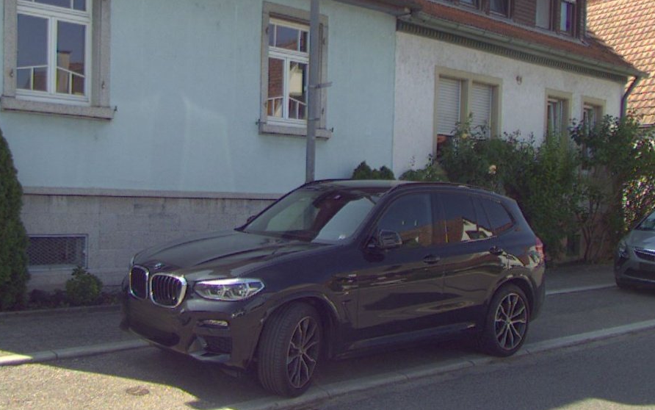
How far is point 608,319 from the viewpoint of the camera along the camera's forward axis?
9764 mm

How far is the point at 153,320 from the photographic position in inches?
218

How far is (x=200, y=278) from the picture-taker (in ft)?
18.0

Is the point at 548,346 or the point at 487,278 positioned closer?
the point at 487,278

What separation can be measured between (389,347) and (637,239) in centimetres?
725

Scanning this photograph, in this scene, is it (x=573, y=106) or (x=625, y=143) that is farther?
(x=573, y=106)

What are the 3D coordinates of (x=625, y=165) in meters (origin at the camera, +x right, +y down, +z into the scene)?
(6.54, -0.84, 17.74)

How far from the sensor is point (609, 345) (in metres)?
8.29

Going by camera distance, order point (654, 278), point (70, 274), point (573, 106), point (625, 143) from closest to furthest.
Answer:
1. point (70, 274)
2. point (654, 278)
3. point (625, 143)
4. point (573, 106)

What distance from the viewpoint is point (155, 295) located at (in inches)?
221

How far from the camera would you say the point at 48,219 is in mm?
8648

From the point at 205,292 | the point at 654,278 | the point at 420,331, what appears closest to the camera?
the point at 205,292

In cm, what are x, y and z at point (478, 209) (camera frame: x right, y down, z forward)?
(147, 4, 767)

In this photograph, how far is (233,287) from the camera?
17.5 ft

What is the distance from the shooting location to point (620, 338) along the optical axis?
8.91 m

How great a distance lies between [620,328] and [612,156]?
7803mm

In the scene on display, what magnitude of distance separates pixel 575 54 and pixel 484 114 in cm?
305

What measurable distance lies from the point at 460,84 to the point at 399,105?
194cm

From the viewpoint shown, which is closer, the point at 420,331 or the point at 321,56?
the point at 420,331

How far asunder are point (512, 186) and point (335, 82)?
565 cm

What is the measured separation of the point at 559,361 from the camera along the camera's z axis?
7423mm

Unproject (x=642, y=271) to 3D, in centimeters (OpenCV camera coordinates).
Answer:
(505, 106, 1297)

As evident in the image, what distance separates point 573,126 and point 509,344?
10571 millimetres
